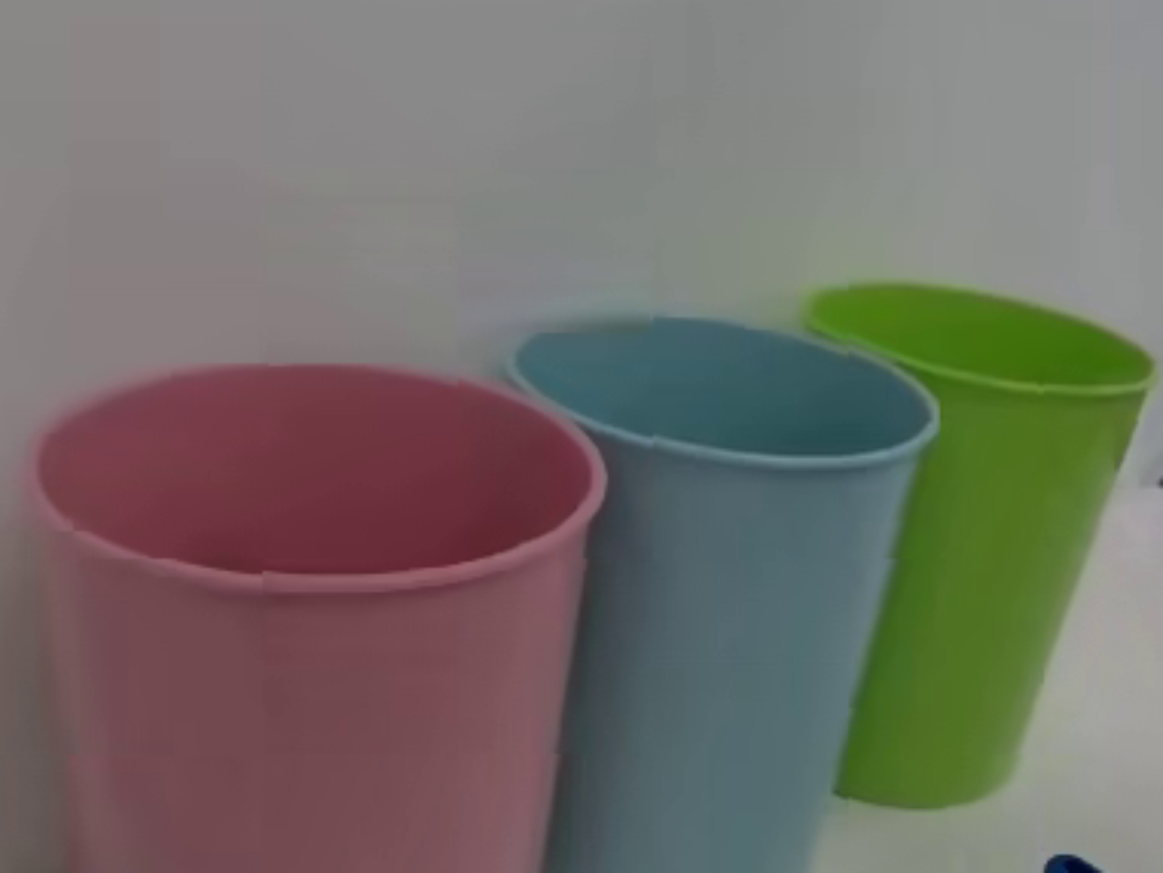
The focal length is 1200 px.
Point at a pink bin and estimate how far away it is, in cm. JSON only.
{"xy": [300, 773], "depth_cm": 31.4}
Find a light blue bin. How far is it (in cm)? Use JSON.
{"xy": [712, 651], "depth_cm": 42.0}
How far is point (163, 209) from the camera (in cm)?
38.6
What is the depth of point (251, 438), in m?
0.416
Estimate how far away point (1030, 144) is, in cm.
67.6
